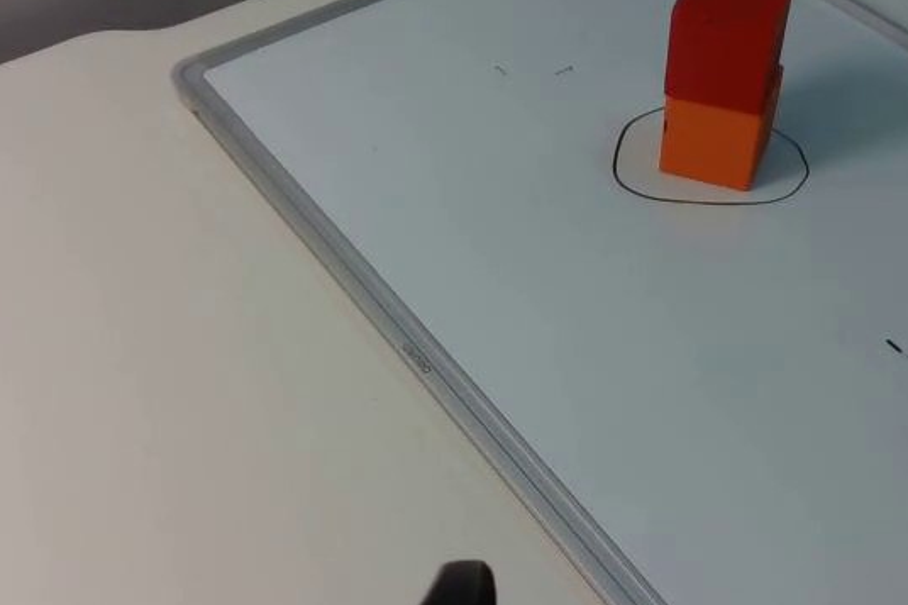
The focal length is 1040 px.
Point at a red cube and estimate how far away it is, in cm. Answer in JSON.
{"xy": [727, 26], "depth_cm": 49.8}
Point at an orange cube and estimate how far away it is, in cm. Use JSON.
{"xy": [719, 139], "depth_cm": 54.5}
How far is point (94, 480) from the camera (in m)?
0.461
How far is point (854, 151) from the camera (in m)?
0.587
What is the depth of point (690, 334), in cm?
50.1
